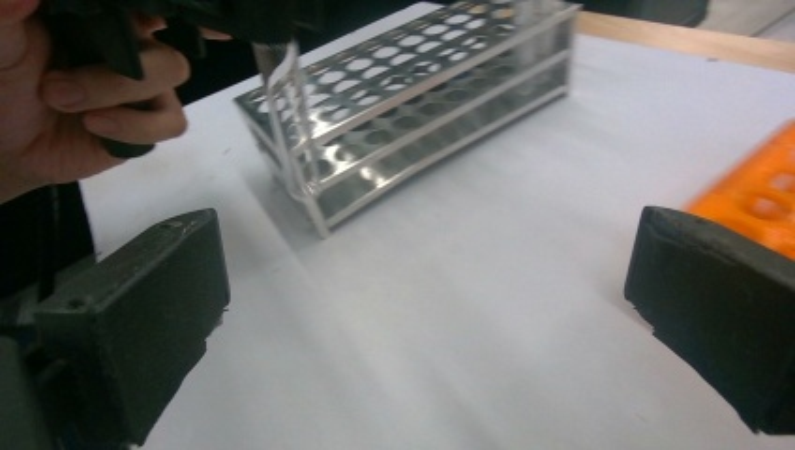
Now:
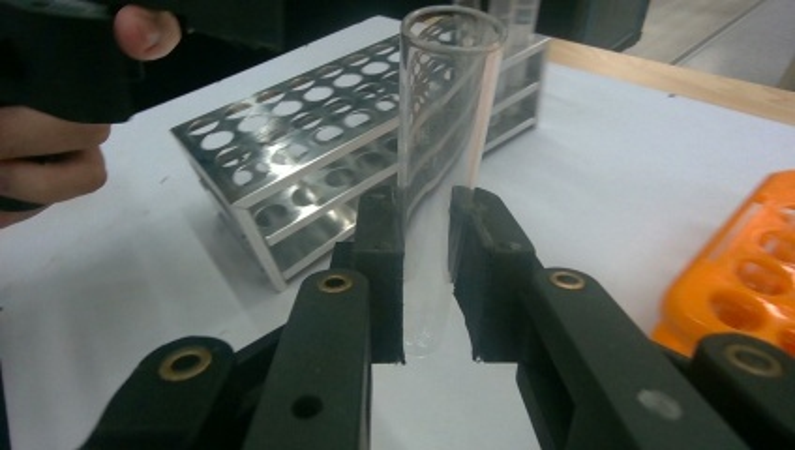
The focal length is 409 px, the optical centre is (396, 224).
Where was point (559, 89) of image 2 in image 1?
[594, 59]
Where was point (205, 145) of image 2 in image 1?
[262, 109]
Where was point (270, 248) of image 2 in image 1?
[316, 199]
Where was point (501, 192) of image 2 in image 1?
[525, 152]
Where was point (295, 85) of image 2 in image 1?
[340, 59]
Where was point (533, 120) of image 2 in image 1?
[564, 89]
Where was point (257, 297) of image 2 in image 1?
[305, 243]
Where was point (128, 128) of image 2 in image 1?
[196, 108]
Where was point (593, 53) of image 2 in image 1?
[635, 25]
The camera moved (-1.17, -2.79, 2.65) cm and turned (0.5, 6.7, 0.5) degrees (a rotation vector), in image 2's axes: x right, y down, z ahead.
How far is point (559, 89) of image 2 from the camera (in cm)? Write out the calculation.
Same point in image 1: (594, 59)
Lens distortion: small
Corrected for the turn = (594, 59) rotated by (-0.5, -6.7, -0.5) degrees = (536, 69)
Parallax in x = 536 − 559 = -23 px
Pixels from centre = 536 − 396 = 140 px
Depth = (focal length × move right − pixels from centre × move ahead) ÷ parallax = (409 × (-1.17) − 140 × 2.65) ÷ (-23) = (-478.53 − 371) ÷ (-23) = -849.53 ÷ (-23) = 36.9 cm
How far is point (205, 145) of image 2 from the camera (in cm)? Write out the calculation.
Same point in image 1: (262, 109)
Lens distortion: small
Corrected for the turn = (262, 109) rotated by (-0.5, -6.7, -0.5) degrees = (206, 109)
Parallax in y = 109 − 145 = -36 px
Pixels from centre = 109 − 224 = -115 px
Depth = (focal length × move down − pixels from centre × move ahead) ÷ parallax = (409 × (-2.79) − (-115) × 2.65) ÷ (-36) = (-1141.11 − (-304.75)) ÷ (-36) = -836.36 ÷ (-36) = 23.2 cm
